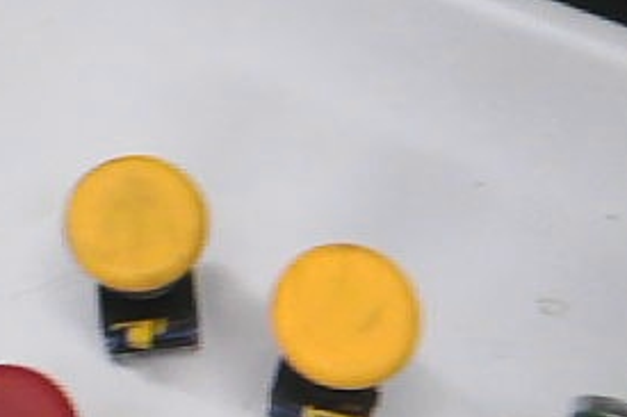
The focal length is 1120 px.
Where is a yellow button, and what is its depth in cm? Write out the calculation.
Location: (343, 311)
Opposite edges: (272, 316), (418, 316)
Span in pixels = 418 - 272 = 146 px
Actual span ≈ 3.7 cm
Depth = focal length * actual span / span in pixels = 1120 * 3.7 / 146 = 28.4 cm
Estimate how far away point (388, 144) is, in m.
0.386
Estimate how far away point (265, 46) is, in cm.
40.3
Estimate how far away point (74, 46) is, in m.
0.400
